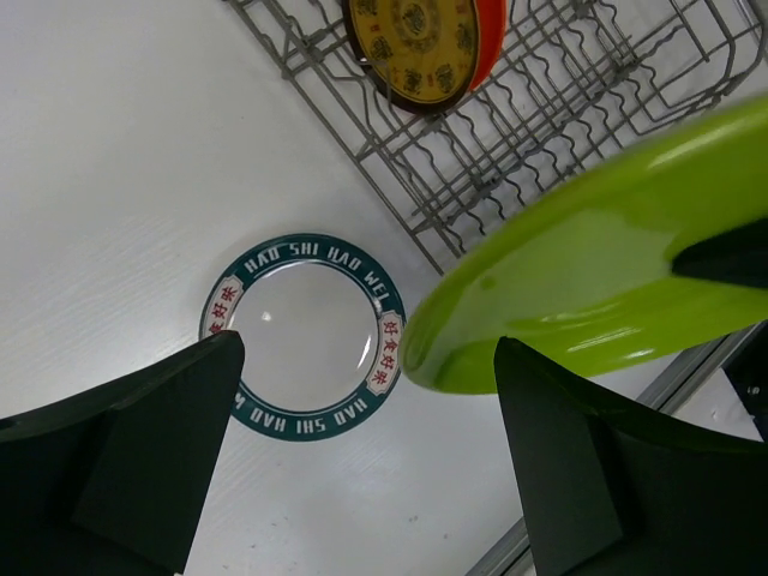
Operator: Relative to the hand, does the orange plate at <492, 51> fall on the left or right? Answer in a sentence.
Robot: To bring the tool in line with the orange plate at <492, 51>, nudge it right.
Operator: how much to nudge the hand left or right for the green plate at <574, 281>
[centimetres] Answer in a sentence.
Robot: The left-right offset of the green plate at <574, 281> with respect to the end effector is 6.5 cm to the right.
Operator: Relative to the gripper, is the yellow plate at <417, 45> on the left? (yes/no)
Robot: No.
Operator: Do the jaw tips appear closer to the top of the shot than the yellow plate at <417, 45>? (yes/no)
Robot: No.
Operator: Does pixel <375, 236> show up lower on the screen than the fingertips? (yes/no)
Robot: No.
